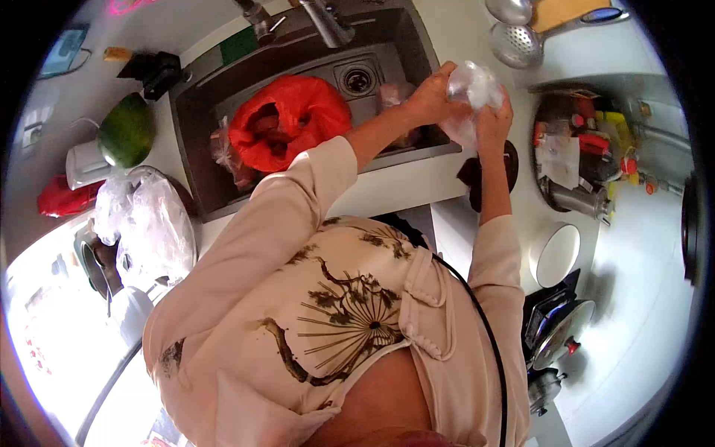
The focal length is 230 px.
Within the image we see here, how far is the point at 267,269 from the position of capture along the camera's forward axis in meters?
0.168

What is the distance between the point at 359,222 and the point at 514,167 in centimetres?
37.9

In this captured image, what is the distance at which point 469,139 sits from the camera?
0.372m

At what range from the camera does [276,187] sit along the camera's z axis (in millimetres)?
258

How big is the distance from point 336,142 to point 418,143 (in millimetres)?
382

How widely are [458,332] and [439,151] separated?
0.390 meters

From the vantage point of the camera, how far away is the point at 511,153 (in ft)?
1.326

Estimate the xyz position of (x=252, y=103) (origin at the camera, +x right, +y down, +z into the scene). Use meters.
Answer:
(-0.240, -0.299, 0.449)

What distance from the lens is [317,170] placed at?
292 millimetres

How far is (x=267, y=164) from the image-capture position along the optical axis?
1.640 ft

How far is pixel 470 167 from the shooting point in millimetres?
459

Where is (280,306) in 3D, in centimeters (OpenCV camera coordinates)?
(-5.1, 5.4, 14.6)

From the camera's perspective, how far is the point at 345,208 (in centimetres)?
52.5

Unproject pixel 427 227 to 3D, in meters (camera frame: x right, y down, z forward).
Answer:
(0.442, -0.003, 1.306)

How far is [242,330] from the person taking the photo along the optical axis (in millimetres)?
122
